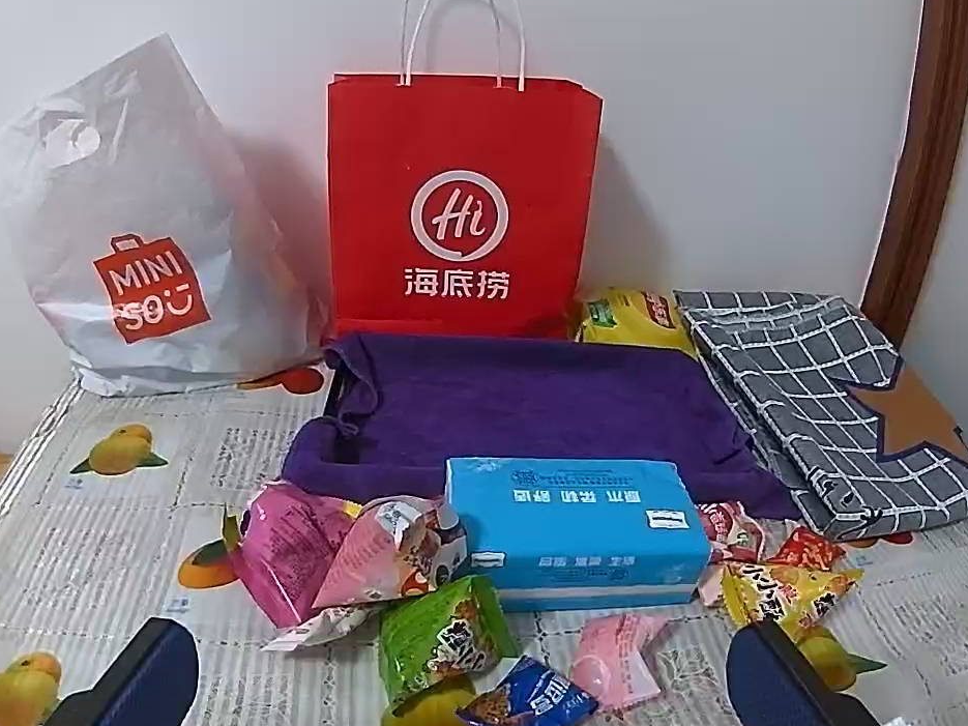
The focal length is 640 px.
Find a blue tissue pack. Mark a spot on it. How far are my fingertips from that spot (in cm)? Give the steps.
Where the fingertips would meet: at (461, 609), depth ≈ 13.1 cm
Blue tissue pack: at (564, 534), depth ≈ 35.4 cm
Ahead = object depth − fingertip depth = 35.4 − 13.1 = 22.3 cm
Right of the fingertips ≈ 5.8 cm
Down from the fingertips ≈ 1.6 cm
Straight-line distance = √(ahead² + right² + down²) = √(22.3² + 5.8² + 1.6²) = 23.1 cm
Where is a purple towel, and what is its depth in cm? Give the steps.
Pixel: (409, 403)
Opposite edges: (321, 415), (744, 431)
Size in the image = √((744 − 321)² + (431 − 415)²) = 423 px
Physical size ≈ 34.0 cm
Distance = focal length × physical size ÷ size in the image = 640 × 34.0 ÷ 423 = 51.4 cm
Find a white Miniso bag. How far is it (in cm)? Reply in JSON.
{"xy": [144, 239], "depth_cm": 45.5}
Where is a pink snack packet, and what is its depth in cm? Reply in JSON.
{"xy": [610, 670], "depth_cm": 31.7}
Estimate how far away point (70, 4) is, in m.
0.44
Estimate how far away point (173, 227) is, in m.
0.45
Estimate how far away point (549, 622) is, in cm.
37.1
